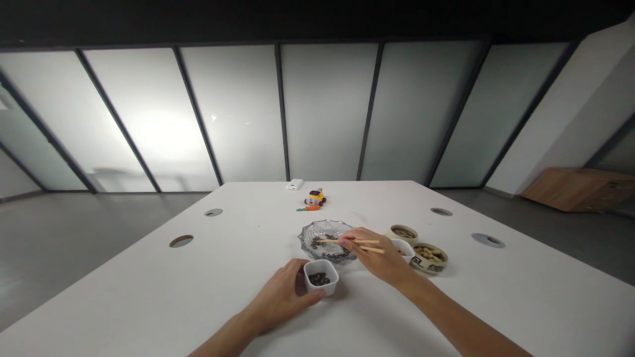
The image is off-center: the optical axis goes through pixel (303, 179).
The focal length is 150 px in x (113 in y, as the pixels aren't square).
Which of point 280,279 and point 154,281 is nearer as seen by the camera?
point 280,279

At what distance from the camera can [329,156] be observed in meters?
1.577

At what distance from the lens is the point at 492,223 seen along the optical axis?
0.565 metres

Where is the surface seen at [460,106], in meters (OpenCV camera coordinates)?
(1.766, -1.096, 1.741)

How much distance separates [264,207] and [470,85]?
255.2 centimetres

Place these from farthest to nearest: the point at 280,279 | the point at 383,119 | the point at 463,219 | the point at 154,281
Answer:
the point at 383,119
the point at 463,219
the point at 154,281
the point at 280,279

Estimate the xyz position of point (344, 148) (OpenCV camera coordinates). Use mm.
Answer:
(438, -444, 1669)

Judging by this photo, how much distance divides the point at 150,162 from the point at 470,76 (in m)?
4.163

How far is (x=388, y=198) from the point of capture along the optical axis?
74.2 cm

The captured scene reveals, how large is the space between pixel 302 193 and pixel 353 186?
295 mm

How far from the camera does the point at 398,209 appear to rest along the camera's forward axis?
65.9 centimetres

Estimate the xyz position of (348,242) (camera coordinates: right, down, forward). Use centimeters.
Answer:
(8.6, 16.0, 29.5)

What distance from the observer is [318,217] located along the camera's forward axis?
0.606 m

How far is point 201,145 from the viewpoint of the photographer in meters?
2.059

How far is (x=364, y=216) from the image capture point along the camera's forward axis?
2.010 ft

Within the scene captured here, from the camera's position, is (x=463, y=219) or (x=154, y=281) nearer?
(x=154, y=281)

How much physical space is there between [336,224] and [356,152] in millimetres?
1637

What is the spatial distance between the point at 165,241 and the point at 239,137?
5.667ft

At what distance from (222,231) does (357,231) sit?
0.466 meters

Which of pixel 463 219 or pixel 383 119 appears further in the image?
pixel 383 119

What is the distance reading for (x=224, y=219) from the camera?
2.007 feet

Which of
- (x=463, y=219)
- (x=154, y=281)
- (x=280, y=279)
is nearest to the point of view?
(x=280, y=279)

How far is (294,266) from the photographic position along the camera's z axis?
12.48 inches
